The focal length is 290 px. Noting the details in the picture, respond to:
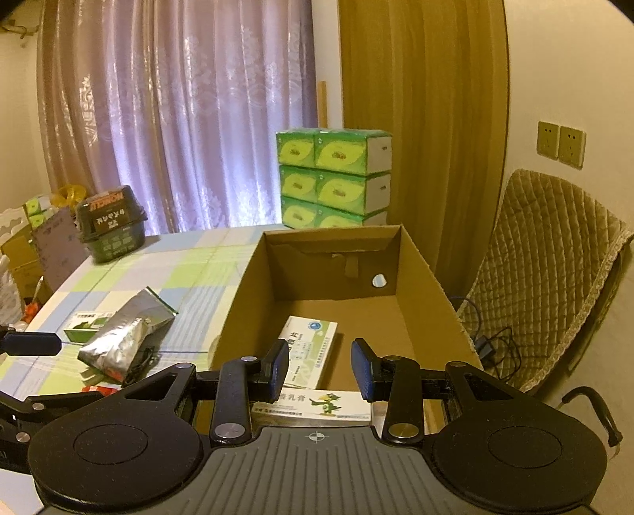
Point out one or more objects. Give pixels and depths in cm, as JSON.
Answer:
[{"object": "dark green tub", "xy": [111, 226], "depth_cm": 62.0}, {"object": "quilted chair", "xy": [546, 277], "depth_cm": 53.1}, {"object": "white-and-blue medicine box", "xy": [313, 348], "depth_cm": 36.9}, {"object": "parrot-printed box", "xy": [321, 406], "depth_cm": 29.3}]

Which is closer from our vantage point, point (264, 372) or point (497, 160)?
point (264, 372)

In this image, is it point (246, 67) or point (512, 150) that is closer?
point (512, 150)

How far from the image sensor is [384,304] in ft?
1.561

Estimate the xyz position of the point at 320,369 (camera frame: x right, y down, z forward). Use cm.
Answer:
(0.5, 11.2, 34.0)

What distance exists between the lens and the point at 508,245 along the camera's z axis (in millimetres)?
677

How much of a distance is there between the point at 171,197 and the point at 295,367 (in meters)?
1.499

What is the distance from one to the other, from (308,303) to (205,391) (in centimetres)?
40.2

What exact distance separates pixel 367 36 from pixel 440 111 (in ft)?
0.892

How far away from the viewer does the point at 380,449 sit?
50 mm

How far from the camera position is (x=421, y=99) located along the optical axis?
63.0 cm

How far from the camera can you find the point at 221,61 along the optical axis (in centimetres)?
118.1

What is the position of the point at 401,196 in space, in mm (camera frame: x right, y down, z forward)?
(234, -213, 766)

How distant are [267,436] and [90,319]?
54.3cm

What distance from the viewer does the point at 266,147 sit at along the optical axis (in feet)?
4.724

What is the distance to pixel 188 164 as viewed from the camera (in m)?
1.433

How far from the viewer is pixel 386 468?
4.5 centimetres

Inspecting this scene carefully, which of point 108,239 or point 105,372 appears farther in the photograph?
point 108,239
